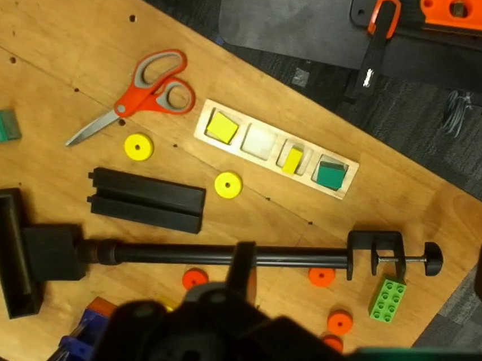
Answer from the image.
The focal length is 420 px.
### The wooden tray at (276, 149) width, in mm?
roughly 53 millimetres

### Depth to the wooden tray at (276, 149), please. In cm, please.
roughly 54.1 centimetres

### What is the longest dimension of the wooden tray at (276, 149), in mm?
roughly 215 millimetres

